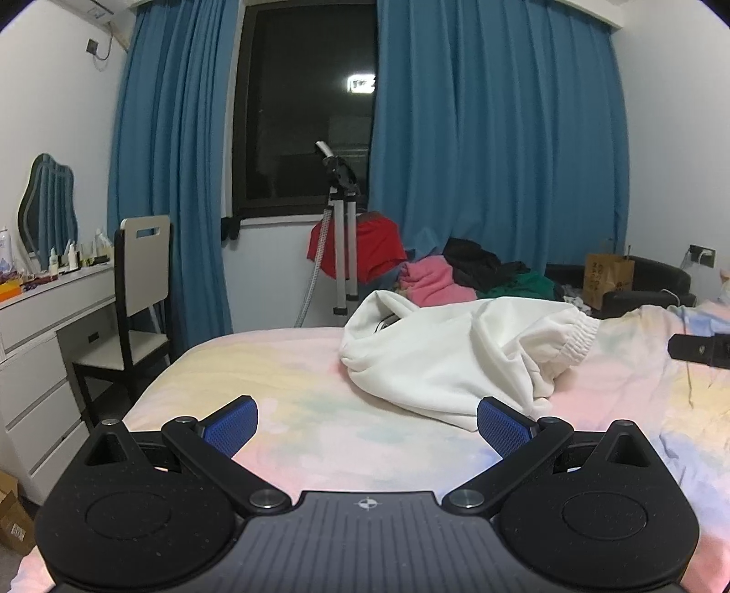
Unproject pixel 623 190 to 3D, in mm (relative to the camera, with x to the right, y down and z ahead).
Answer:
(1551, -798, 1534)

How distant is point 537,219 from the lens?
1.65m

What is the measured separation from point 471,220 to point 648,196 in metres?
1.15

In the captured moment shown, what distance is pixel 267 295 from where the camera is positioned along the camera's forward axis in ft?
6.26

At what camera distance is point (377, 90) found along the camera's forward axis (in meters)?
1.48

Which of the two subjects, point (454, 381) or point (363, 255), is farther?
point (363, 255)

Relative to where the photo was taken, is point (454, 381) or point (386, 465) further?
point (454, 381)

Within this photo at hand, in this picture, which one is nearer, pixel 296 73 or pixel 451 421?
pixel 451 421

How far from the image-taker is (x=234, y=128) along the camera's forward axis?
171.2 centimetres

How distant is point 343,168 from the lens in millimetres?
1198

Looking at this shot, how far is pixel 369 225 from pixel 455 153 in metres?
0.64

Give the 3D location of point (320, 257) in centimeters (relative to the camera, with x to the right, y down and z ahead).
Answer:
(-20.4, -26.0, 138.0)

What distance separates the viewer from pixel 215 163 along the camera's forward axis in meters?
1.60

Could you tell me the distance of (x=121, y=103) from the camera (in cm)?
143.5

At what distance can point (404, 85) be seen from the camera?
146.8cm

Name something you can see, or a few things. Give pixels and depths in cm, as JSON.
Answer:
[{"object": "pastel bed", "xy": [291, 392], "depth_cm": 50.6}]

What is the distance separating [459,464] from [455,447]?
29mm

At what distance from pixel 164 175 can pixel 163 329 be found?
93.2 centimetres
